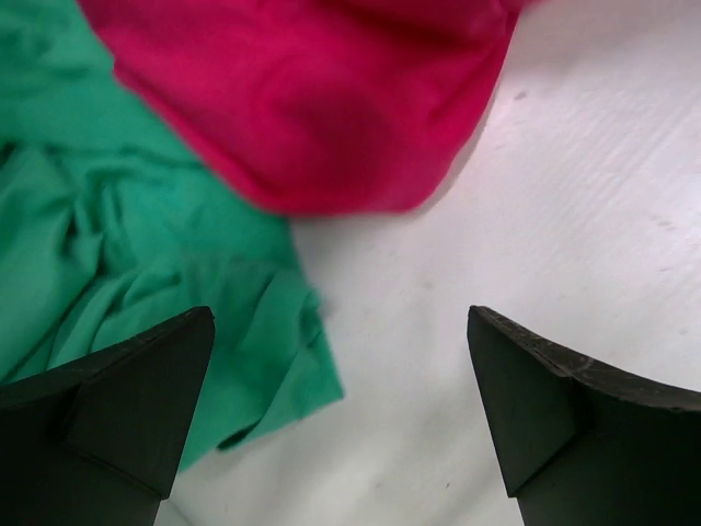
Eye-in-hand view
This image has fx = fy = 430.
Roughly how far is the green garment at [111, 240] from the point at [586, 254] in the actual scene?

About 8.7 in.

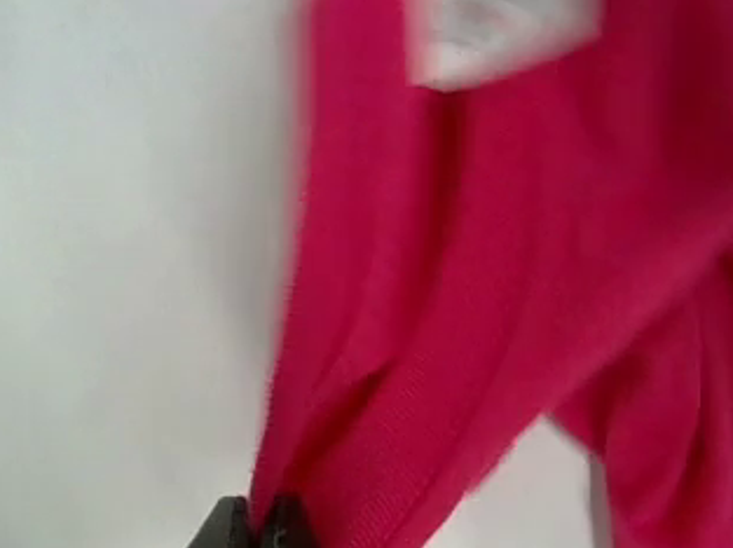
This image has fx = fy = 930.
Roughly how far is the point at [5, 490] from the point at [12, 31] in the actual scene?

About 5.6 in.

